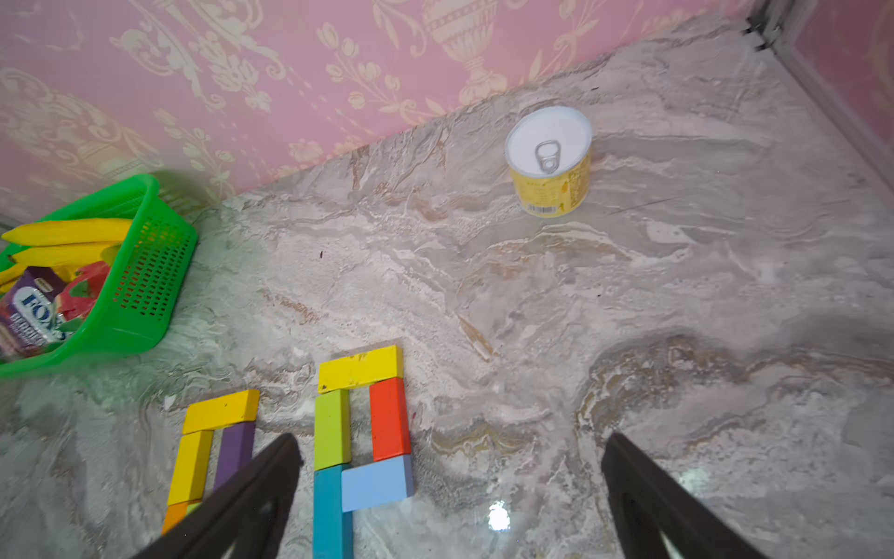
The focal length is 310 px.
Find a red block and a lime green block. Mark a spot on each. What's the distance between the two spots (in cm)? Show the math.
Red block: pixel (386, 392), depth ≈ 28.8 cm
Lime green block: pixel (333, 408), depth ≈ 30.0 cm
Gap in the image plane ≈ 5.6 cm
Depth gap = 30.0 - 28.8 = 1.2 cm
Straight-line distance = sqrt(gap in the image plane^2 + depth gap^2) = sqrt(5.6^2 + 1.2^2) = 5.7 cm
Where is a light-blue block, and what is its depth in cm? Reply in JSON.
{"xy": [377, 484], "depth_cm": 25.8}
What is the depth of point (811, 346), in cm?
21.2
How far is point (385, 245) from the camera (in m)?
0.38
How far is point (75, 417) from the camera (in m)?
0.45
